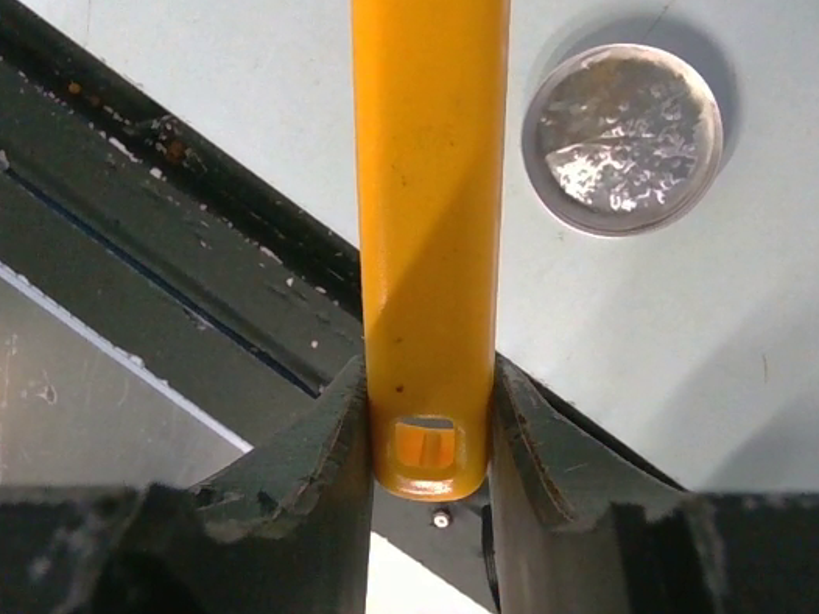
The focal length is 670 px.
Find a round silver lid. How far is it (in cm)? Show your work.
Pixel: (623, 122)
Endpoints: (522, 139), (721, 139)
Apparent span = 721 - 522 = 199 px
Physical span ≈ 8.8 cm
Depth = focal length · physical span / apparent span = 670 · 8.8 / 199 = 29.6 cm
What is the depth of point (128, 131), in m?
0.37
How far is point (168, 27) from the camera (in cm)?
34.2
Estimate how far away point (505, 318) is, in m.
0.35
